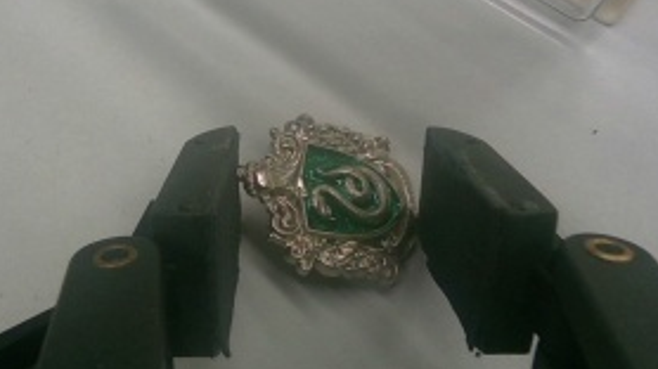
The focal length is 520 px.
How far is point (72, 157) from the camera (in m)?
0.114
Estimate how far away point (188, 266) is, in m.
0.071
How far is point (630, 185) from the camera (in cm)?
11.8
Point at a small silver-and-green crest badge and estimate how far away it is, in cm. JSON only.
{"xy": [337, 202], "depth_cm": 10.0}
